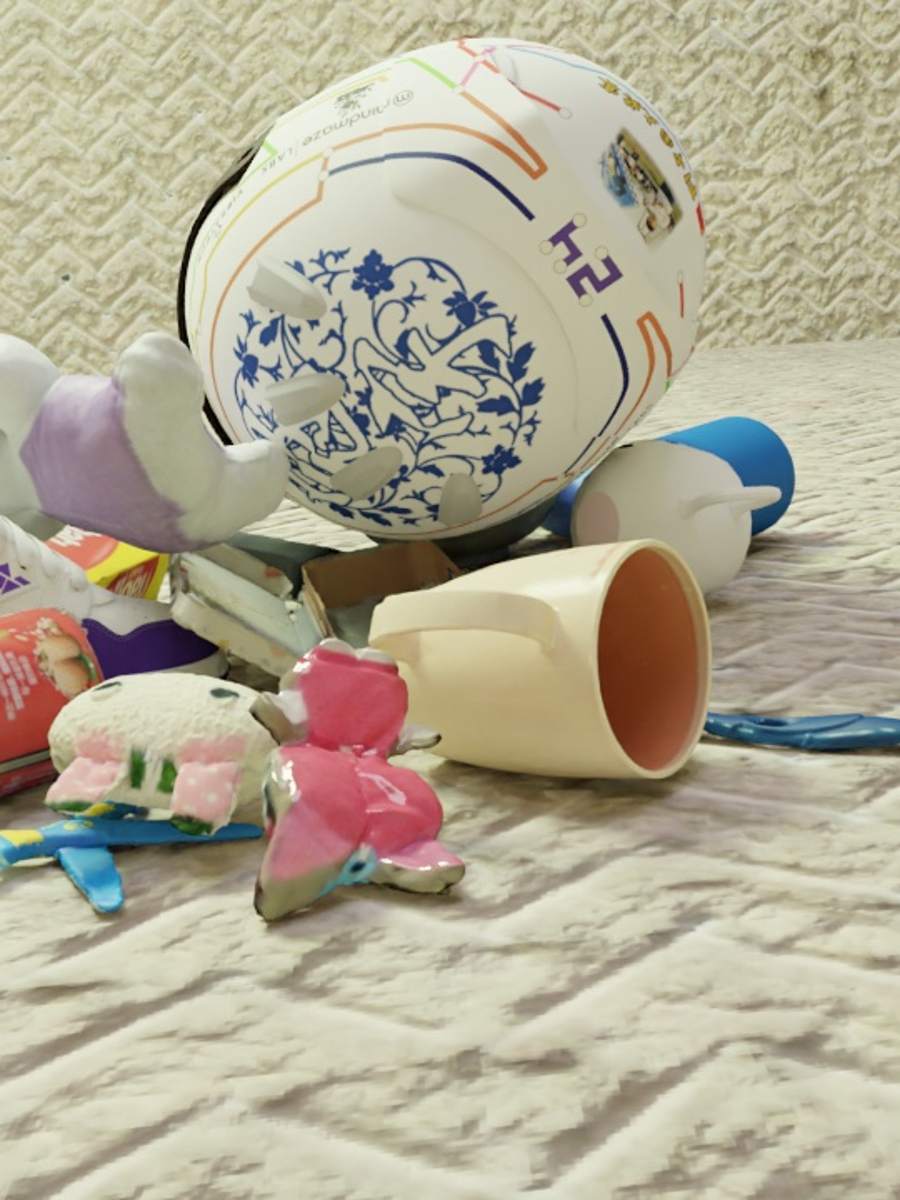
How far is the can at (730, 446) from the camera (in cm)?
93.9
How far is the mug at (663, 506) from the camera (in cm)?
79.7
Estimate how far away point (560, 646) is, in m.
0.510
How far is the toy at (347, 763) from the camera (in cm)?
49.4
